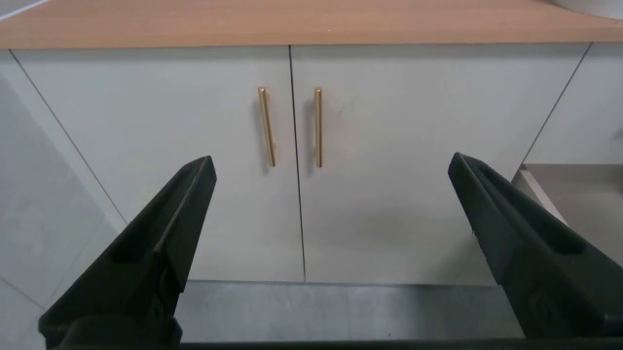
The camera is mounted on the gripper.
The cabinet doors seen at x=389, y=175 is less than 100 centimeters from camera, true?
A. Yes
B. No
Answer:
A
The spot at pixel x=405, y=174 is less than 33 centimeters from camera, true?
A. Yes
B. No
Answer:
B
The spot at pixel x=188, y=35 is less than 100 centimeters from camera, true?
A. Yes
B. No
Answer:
A
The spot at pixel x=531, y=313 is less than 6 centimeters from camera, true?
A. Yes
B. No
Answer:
B
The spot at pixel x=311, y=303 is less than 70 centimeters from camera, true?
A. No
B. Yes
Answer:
A
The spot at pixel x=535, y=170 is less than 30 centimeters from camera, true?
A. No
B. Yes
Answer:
A
